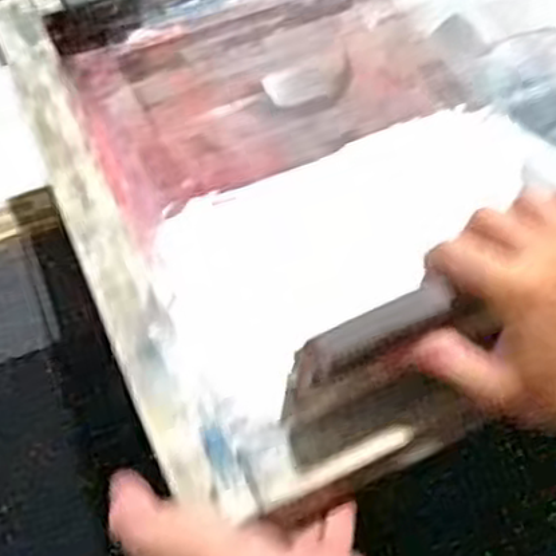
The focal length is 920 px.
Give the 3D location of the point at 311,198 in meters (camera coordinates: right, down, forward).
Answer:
(0.024, -0.055, 0.635)

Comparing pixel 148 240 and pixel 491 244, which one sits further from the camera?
pixel 148 240

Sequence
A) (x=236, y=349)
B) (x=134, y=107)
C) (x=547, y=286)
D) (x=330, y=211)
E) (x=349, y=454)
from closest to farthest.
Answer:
1. (x=547, y=286)
2. (x=349, y=454)
3. (x=236, y=349)
4. (x=330, y=211)
5. (x=134, y=107)

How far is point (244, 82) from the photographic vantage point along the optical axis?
704mm

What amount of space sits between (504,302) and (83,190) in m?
0.297

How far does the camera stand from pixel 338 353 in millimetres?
445

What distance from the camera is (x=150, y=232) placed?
24.46 inches

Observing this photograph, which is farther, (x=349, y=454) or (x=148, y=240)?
(x=148, y=240)

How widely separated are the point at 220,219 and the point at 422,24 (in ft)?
0.791

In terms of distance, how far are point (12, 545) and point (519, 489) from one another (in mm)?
317

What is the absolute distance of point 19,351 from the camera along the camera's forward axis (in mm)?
672

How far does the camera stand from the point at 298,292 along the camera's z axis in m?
0.593

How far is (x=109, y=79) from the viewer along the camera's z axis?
713 millimetres

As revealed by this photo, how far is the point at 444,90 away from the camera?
67.1 cm

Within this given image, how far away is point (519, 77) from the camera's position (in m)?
0.665

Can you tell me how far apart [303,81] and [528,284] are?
1.068ft

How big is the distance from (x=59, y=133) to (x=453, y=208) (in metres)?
0.269

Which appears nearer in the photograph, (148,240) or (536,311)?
(536,311)

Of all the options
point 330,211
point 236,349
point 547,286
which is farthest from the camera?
point 330,211

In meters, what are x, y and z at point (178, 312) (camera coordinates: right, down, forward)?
(-0.058, 0.020, 0.576)

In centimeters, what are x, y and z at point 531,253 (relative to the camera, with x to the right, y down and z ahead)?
(12.2, -1.1, 43.2)

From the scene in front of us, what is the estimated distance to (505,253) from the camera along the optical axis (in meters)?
0.435

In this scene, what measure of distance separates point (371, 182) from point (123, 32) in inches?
9.51
